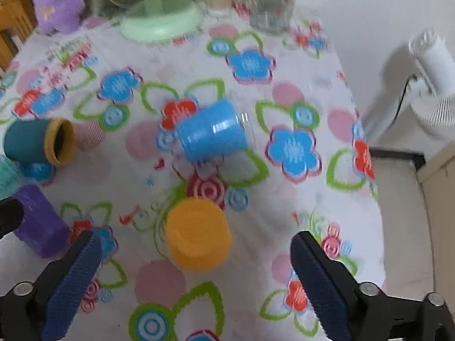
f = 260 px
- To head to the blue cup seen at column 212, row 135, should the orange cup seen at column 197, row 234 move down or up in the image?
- up
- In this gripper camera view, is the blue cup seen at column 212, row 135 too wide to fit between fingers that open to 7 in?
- no
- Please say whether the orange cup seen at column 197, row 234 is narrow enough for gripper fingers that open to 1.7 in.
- no
